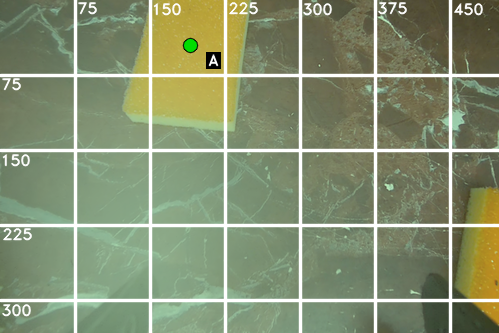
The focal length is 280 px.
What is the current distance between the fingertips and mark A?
15.9 centimetres
